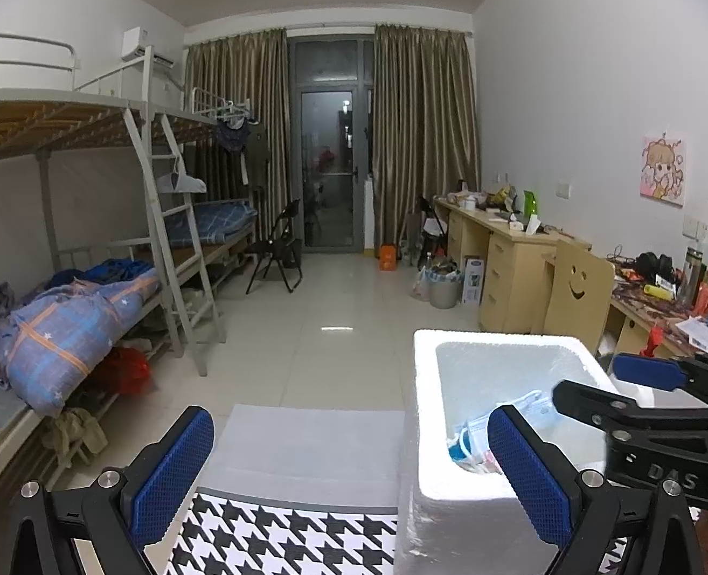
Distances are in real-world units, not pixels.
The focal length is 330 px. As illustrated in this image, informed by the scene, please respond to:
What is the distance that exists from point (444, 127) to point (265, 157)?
1.953m

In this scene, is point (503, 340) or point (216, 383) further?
point (216, 383)

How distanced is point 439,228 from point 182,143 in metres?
2.841

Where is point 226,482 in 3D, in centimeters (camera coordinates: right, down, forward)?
(-14.0, 21.1, 29.7)

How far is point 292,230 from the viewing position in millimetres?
3808

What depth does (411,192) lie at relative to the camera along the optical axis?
3488 mm

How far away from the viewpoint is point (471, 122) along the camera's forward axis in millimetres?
3214

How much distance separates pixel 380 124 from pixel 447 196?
1082 millimetres

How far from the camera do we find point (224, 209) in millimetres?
3155

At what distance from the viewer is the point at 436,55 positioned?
9.723ft

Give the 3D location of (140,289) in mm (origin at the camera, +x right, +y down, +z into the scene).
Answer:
(-1033, -6, 1369)

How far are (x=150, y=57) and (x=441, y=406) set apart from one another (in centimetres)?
200.6

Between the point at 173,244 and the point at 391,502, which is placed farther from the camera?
the point at 173,244

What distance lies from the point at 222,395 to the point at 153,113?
156.0cm

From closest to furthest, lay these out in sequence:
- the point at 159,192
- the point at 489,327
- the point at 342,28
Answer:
the point at 159,192 < the point at 489,327 < the point at 342,28

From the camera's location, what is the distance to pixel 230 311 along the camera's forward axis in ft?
8.013

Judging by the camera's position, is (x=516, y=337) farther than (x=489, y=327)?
No

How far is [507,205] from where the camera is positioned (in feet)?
8.170

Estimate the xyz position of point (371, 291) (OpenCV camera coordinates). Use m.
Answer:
(0.149, 0.032, 2.819)

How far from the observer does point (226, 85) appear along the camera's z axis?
3.067 meters

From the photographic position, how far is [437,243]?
2.993 metres

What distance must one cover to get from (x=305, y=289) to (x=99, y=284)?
178.0 centimetres

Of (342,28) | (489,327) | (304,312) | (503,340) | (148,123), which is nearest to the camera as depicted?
(503,340)
